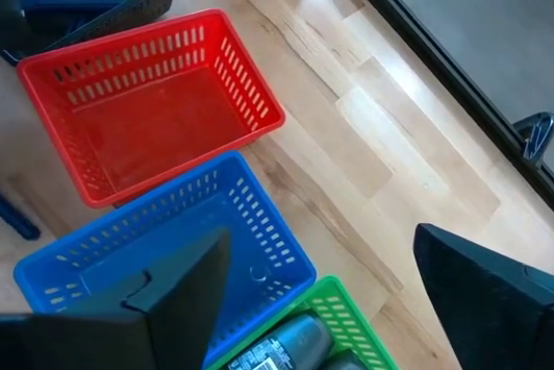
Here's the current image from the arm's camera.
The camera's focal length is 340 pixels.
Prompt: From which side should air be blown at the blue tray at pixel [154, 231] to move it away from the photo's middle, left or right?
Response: right

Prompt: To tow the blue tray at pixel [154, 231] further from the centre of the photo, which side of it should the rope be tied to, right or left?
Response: left

